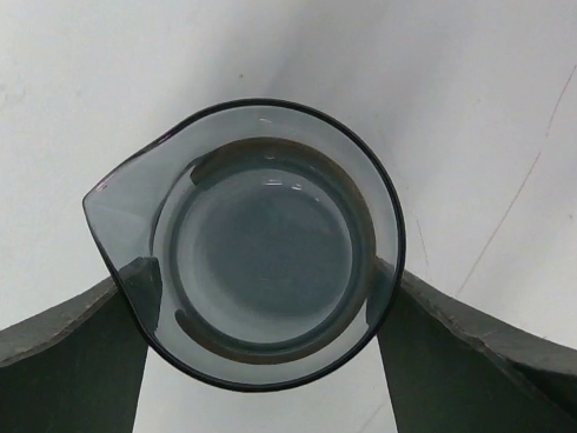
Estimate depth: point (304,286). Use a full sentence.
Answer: In camera coordinates, point (304,286) has a depth of 13.1 centimetres.
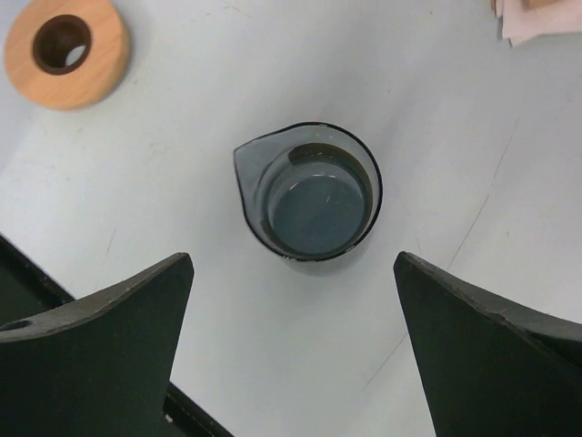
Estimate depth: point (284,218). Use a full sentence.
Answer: In camera coordinates, point (284,218) has a depth of 30.7 centimetres.
